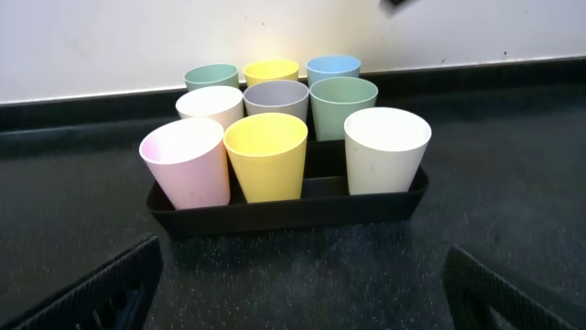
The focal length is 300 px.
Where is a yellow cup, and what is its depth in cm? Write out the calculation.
Position in the image: (265, 137)
Edges: (265, 113), (265, 201)
Size in pixels = 201 - 113 = 88 px
Real size ~ 8.6 cm
Depth = focal length * real size / size in pixels = 300 * 8.6 / 88 = 29.3 cm
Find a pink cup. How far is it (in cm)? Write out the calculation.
Position in the image: (181, 150)
Edges: (179, 120), (188, 208)
Size in pixels = sqrt((188 - 179)**2 + (208 - 120)**2) = 88 px
Real size ~ 8.8 cm
Depth = focal length * real size / size in pixels = 300 * 8.8 / 88 = 30.0 cm
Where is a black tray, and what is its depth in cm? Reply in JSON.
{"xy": [326, 207], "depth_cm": 26.9}
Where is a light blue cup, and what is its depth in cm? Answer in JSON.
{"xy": [334, 65], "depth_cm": 43.8}
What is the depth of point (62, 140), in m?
0.471
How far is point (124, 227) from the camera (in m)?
0.308
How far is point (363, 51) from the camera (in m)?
0.453
